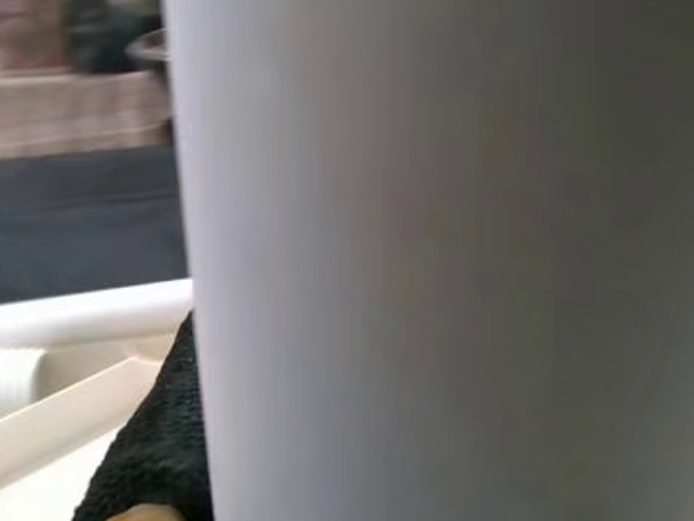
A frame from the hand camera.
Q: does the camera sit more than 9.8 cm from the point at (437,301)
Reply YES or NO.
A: NO
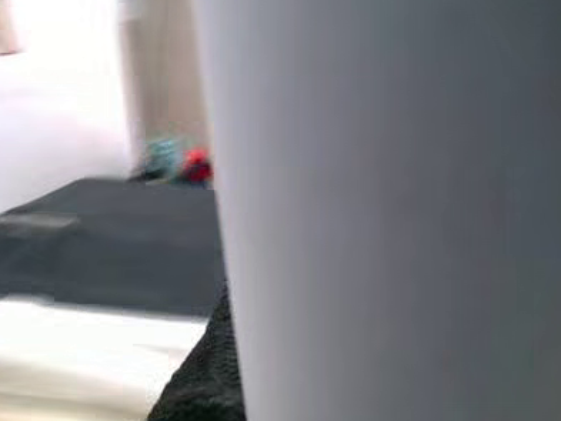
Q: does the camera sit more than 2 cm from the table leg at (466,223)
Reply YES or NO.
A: YES
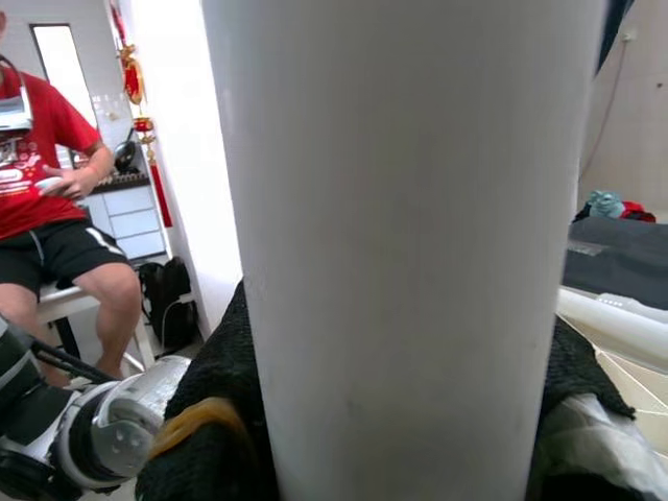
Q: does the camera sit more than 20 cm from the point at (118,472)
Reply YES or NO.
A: YES
